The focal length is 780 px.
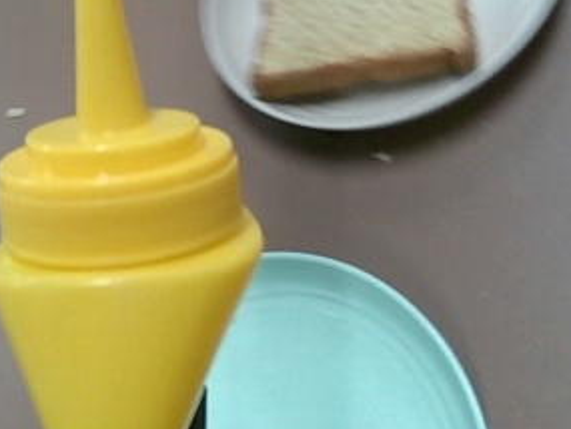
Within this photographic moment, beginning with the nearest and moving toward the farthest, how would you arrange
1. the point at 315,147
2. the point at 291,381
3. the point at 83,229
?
the point at 83,229, the point at 291,381, the point at 315,147

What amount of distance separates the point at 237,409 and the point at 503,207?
15.4 centimetres

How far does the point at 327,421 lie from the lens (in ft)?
1.160

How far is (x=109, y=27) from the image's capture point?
0.343 ft

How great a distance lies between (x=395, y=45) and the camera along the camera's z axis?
386 millimetres

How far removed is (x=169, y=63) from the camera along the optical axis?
0.479m

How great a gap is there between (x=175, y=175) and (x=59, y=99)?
434 mm

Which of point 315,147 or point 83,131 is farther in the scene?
point 315,147

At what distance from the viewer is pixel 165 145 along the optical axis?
10.3cm

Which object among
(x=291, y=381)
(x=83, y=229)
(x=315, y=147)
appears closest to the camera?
(x=83, y=229)

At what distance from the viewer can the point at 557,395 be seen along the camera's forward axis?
12.91 inches

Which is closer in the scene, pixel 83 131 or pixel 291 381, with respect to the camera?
pixel 83 131

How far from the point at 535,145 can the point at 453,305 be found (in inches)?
3.29

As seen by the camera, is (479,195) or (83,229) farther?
(479,195)

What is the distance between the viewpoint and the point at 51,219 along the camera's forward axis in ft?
0.324

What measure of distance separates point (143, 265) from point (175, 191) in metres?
0.011

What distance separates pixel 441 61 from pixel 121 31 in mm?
294

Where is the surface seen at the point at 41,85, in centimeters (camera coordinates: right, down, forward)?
(-16.9, -8.9, 51.8)

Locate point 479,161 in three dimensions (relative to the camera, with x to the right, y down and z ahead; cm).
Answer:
(9.1, -2.6, 37.5)

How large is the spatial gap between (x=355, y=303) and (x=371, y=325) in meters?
0.012

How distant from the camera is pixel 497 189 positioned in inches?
14.42

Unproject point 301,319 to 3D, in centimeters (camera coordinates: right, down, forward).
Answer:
(0.7, 4.9, 37.3)

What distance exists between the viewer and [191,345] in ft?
0.344
